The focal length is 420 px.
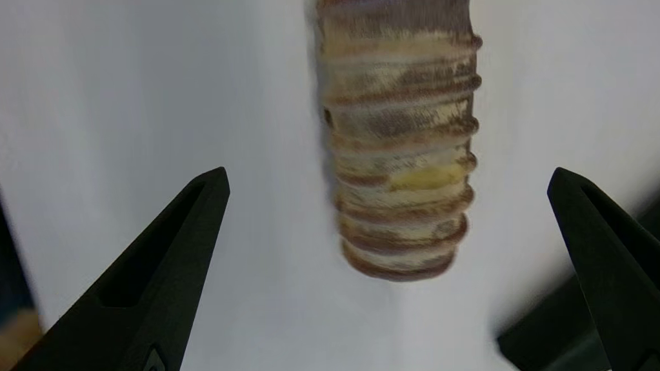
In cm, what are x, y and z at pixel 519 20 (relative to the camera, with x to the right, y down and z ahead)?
(11.0, -9.6, 23.8)

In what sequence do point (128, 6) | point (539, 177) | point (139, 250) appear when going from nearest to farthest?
point (139, 250), point (128, 6), point (539, 177)

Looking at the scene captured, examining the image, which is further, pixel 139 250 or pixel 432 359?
pixel 432 359

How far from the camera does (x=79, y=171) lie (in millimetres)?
220

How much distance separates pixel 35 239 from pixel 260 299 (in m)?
0.127

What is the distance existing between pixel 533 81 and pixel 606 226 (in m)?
0.182

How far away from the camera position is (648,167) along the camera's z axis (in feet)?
0.892

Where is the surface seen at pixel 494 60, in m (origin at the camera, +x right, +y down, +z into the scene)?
(0.096, -0.073, 0.241)

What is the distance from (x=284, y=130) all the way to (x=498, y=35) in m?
0.134

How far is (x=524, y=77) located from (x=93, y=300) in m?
0.250

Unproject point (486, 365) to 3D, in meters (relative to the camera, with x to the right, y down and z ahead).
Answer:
(0.118, 0.136, 0.304)

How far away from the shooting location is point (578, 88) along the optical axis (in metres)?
0.256

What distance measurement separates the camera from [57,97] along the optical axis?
0.209 m

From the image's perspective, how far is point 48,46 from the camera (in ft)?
0.665

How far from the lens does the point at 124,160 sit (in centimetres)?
22.2

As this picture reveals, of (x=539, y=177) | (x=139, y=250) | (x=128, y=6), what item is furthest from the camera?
(x=539, y=177)

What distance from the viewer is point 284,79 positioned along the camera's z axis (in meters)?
0.222

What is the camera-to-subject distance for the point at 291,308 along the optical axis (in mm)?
270

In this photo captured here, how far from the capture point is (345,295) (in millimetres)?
271

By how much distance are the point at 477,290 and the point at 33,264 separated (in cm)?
27.0

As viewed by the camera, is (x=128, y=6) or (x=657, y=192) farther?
(x=657, y=192)

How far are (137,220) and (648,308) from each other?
0.226 metres

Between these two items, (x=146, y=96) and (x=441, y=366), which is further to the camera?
(x=441, y=366)
